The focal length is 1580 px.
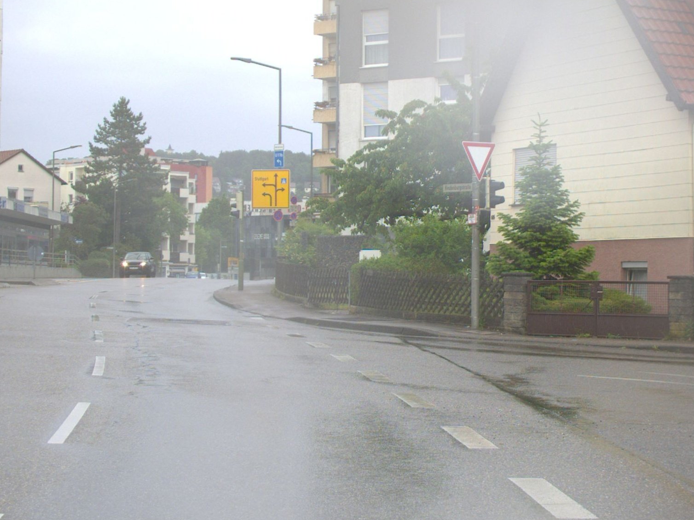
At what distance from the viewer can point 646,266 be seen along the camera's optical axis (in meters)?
32.3

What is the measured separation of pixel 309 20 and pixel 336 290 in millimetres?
25629

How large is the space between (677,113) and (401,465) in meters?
21.5

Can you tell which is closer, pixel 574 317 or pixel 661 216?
pixel 574 317

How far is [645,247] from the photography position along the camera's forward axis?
32.2 metres

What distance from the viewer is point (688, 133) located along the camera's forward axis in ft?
102

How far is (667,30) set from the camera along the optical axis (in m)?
31.4

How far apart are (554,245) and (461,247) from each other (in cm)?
441

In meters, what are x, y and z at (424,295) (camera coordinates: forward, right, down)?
(31.59, 1.55, 0.71)

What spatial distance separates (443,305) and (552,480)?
67.6ft

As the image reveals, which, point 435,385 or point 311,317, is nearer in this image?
point 435,385

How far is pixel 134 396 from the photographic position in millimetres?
15431

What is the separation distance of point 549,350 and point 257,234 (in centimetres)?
2579

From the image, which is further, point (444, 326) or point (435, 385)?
point (444, 326)

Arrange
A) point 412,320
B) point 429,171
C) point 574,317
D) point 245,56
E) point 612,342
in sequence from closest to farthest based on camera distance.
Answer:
point 612,342 → point 574,317 → point 412,320 → point 429,171 → point 245,56

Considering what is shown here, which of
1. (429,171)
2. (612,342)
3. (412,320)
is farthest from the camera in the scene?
(429,171)

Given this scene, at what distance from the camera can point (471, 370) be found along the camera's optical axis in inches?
777

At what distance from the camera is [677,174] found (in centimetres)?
3130

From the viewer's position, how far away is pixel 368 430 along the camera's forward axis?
1328 cm

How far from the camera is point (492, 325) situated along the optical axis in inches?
1168

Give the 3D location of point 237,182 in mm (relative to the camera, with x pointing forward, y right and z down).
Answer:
(60460, -4214, -2940)

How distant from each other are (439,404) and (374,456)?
12.8ft

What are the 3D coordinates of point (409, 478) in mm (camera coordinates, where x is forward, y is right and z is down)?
(10437, 416, 1436)
